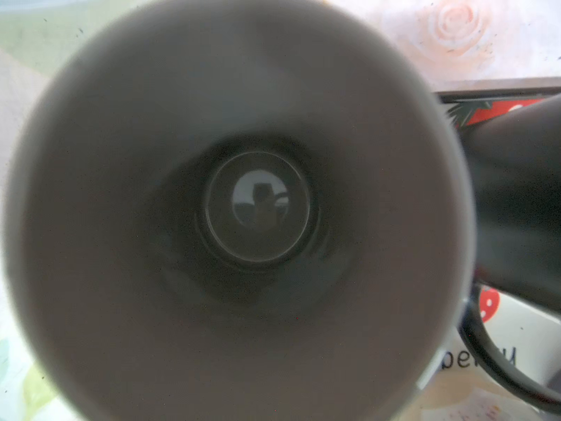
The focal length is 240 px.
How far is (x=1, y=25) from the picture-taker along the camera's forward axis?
5.49 inches

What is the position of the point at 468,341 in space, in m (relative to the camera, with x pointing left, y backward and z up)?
(-0.105, -0.140, -0.068)

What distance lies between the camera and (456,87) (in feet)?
0.53

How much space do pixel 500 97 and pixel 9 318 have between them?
0.34m

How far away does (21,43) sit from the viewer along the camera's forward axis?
14.1 centimetres

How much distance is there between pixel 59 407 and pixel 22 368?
0.04m

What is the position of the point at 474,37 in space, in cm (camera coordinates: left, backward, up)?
(-12.8, -15.9, 10.7)

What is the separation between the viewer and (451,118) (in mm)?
151

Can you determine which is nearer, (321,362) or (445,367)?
(321,362)

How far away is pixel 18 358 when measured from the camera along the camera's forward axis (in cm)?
15.4

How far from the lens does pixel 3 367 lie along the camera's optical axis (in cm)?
15.4

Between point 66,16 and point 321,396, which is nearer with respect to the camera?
point 321,396

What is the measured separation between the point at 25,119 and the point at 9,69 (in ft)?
0.10

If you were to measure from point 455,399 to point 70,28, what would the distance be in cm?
31.0

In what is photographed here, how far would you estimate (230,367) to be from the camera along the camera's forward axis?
0.215 ft

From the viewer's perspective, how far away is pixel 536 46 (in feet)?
0.53

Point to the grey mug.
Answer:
[240, 218]
